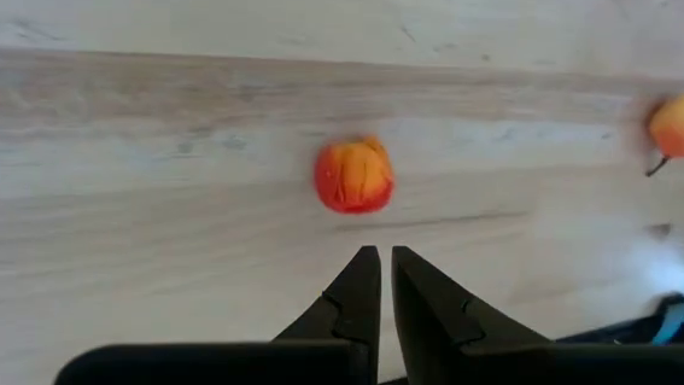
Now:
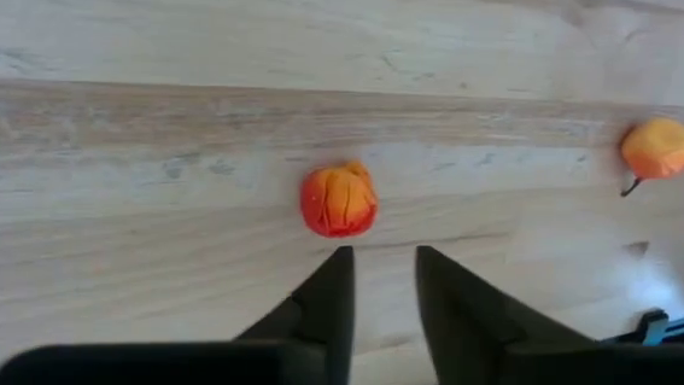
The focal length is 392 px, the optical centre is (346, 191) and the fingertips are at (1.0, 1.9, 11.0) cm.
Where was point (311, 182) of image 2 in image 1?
[326, 158]
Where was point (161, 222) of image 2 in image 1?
[172, 198]
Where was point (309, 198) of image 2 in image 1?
[324, 174]
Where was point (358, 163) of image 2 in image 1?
[375, 138]
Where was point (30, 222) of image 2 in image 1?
[42, 197]
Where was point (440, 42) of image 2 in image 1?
[463, 11]
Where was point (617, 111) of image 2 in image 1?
[645, 86]
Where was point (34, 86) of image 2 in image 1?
[42, 56]
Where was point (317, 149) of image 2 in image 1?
[333, 123]
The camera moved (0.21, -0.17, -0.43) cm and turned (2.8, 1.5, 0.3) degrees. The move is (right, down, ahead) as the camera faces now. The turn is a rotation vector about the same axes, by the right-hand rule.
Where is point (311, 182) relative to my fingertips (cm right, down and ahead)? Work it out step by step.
Same point in image 1: (326, 158)
Lens distortion: small
Without the rotation = (326, 158) rotated by (-2.8, -1.5, -0.3) degrees = (316, 177)
Parallax in x = 316 - 311 = 5 px, too small to triangulate
Depth by eye ≈ 14.8 cm
Right of the camera = (x - centre x) · depth / focal length = (311 - 346) · 14.8 / 392 = -1.3 cm
Down from the camera = (y - centre y) · depth / focal length = (182 - 191) · 14.8 / 392 = -0.3 cm
Offset = (right, down, depth) - fingertips = (-1.3, -0.3, 14.8) - (1.0, 1.9, 11.0) = (-2.3, -2.2, 3.8) cm
Between the fingers? no
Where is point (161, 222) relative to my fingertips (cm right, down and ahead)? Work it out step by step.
Same point in image 1: (172, 198)
Lens distortion: small
Without the rotation = (172, 198) rotated by (-2.8, -1.5, -0.3) degrees = (159, 218)
Parallax in y = 218 - 222 = -4 px, too small to triangulate
Depth by eye ≈ 14.4 cm
Right of the camera = (x - centre x) · depth / focal length = (161 - 346) · 14.4 / 392 = -6.8 cm
Down from the camera = (y - centre y) · depth / focal length = (222 - 191) · 14.4 / 392 = 1.1 cm
Offset = (right, down, depth) - fingertips = (-6.8, 1.1, 14.4) - (1.0, 1.9, 11.0) = (-7.8, -0.8, 3.4) cm
Between the fingers? no
